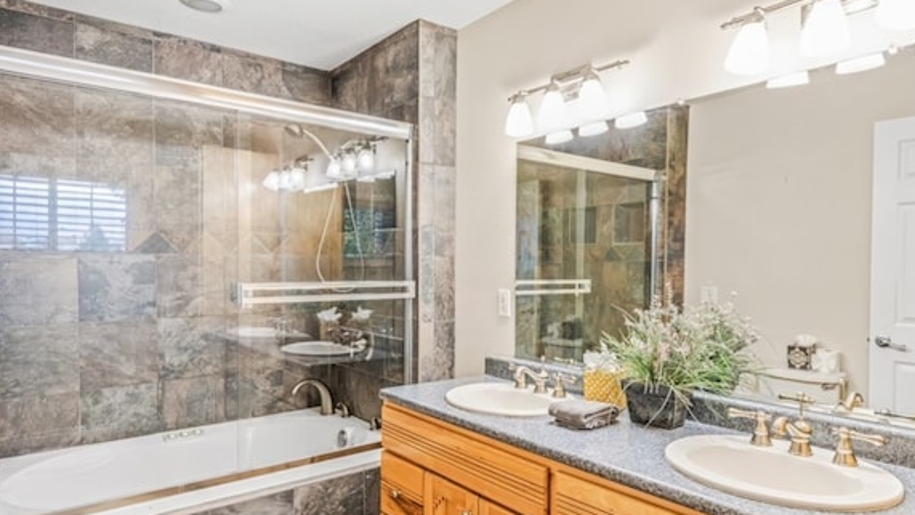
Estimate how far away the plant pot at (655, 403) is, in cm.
177.2
